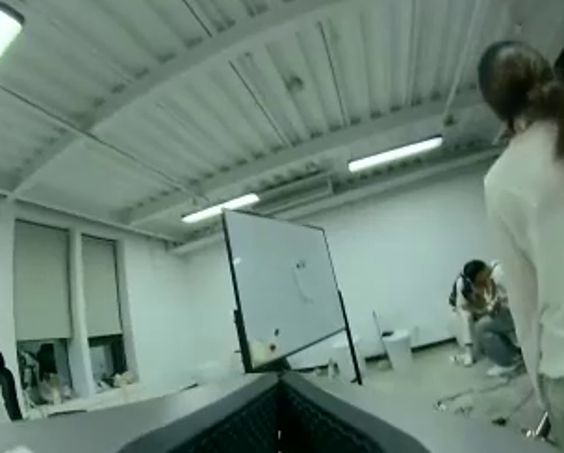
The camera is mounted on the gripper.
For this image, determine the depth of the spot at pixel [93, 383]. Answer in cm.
285.4 cm, roughly.
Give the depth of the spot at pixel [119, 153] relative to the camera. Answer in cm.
I'd estimate 238.8 cm.
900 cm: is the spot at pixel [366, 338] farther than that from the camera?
nope
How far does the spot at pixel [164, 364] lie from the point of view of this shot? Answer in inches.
The camera is 153.6 in from the spot at pixel [164, 364].
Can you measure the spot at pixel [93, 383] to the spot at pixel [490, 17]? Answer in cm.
My estimate is 571.6 cm.
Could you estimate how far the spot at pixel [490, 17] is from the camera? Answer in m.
It's roughly 1.743 m from the lens.
